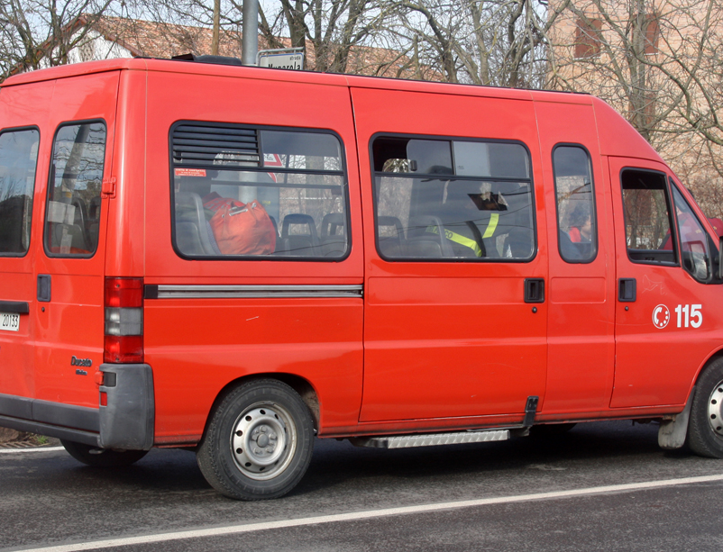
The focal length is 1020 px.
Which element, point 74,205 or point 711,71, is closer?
point 74,205

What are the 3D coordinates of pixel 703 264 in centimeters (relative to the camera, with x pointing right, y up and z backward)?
(268, 9, -801)

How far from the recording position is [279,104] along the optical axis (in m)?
6.50

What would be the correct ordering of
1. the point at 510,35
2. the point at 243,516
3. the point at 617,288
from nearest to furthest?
the point at 243,516, the point at 617,288, the point at 510,35

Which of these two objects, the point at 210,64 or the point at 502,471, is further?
the point at 502,471

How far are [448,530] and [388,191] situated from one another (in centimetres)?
230

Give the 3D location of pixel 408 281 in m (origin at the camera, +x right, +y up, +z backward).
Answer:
(0.32, -0.04, -6.83)

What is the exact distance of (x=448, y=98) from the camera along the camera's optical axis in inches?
279

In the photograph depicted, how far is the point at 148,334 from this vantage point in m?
5.96

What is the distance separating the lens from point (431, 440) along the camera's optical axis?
22.5 ft

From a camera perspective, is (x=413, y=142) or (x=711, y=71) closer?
(x=413, y=142)

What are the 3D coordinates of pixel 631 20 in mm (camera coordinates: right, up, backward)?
(5752, 5450, -21907)

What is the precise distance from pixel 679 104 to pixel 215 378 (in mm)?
17967

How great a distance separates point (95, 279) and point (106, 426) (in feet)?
2.86

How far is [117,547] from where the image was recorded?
5323mm

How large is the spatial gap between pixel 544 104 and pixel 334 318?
2325 millimetres

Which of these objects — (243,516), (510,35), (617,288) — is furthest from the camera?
(510,35)

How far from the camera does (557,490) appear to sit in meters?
6.92

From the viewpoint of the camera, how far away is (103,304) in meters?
5.98

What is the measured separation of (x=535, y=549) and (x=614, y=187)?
3.27 m

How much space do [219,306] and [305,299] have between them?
23.0 inches

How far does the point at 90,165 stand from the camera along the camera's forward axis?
6.22 meters

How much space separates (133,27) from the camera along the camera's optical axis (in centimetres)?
1810
